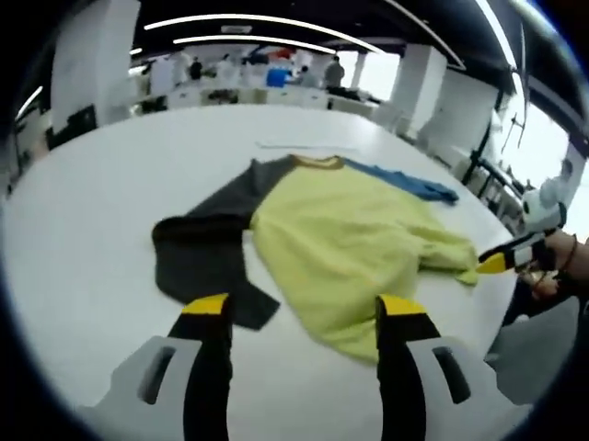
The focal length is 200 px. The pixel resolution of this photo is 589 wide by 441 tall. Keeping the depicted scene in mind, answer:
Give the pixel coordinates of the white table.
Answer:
(83,239)

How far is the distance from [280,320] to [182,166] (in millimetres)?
329

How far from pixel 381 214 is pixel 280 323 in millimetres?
234

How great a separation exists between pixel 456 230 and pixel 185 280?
0.475 metres

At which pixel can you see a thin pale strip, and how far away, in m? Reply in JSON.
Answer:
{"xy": [304, 147], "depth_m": 0.477}

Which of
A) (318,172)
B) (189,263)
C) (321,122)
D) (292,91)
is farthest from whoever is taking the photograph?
(292,91)

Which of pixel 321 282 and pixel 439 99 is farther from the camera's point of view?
pixel 439 99

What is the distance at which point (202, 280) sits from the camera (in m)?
0.167

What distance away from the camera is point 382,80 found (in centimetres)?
400.8

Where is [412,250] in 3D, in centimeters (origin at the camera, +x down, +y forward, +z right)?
(3.8, 19.1, 12.4)

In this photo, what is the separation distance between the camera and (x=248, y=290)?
0.173 metres

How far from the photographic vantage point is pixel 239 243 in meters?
0.214

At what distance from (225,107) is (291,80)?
490.0cm

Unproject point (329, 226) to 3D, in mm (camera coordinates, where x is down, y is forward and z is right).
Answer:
(14, 259, 36)

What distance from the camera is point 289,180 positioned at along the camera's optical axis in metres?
0.332

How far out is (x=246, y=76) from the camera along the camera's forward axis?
70.86 inches

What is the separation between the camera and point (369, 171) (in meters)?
0.426

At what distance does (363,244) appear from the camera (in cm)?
22.2

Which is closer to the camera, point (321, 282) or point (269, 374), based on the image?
point (269, 374)
